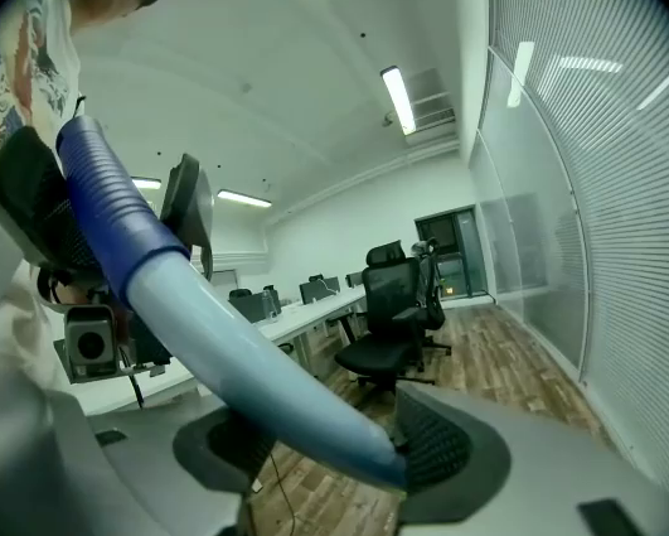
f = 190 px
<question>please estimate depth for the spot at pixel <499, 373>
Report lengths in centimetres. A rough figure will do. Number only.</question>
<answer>111</answer>
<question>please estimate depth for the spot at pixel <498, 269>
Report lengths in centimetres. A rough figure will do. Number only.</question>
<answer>247</answer>
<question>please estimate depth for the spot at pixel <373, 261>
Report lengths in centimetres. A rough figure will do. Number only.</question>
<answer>159</answer>
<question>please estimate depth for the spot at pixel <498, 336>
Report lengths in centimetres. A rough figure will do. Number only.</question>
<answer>169</answer>
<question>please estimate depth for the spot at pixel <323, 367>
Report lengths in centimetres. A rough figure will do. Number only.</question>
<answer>212</answer>
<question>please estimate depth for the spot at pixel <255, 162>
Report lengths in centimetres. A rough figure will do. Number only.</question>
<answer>329</answer>
